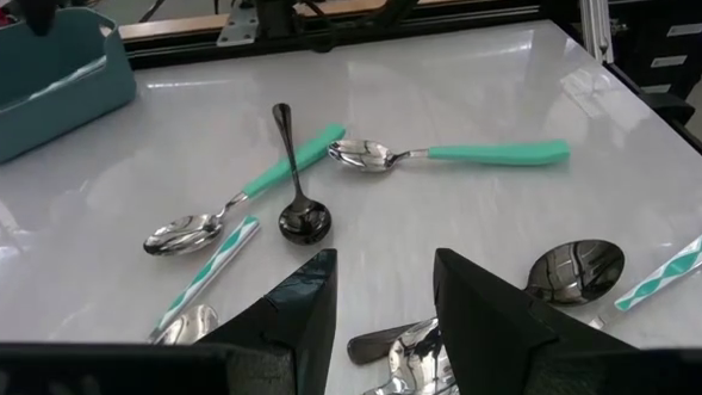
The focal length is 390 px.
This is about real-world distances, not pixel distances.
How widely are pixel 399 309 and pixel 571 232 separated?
0.13 meters

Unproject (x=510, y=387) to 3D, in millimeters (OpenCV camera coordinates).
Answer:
(27, 32, 65)

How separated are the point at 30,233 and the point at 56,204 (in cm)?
3.3

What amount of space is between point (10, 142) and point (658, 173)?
0.58m

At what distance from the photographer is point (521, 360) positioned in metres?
0.06

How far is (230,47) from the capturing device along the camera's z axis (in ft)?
1.63

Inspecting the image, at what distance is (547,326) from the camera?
0.06 metres

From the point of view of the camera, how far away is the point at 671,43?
536mm

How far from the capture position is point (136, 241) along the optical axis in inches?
11.68

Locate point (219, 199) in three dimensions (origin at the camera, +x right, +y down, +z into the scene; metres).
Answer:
(-0.110, 0.002, 0.322)

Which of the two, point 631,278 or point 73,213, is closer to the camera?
point 631,278

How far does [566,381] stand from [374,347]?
0.18m

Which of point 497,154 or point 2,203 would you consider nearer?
point 497,154

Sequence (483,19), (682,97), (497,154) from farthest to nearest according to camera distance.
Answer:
1. (682,97)
2. (483,19)
3. (497,154)

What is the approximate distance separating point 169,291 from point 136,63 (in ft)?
1.24

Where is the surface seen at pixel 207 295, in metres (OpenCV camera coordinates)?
(-0.097, 0.066, 0.258)

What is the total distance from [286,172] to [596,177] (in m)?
0.25

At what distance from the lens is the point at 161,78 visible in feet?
1.60

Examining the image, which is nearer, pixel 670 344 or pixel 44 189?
pixel 670 344

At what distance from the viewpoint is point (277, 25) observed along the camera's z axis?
493 millimetres

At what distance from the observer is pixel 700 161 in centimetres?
30.4

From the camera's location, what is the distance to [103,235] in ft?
1.00

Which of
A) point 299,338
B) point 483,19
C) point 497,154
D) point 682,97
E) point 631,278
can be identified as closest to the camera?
point 299,338
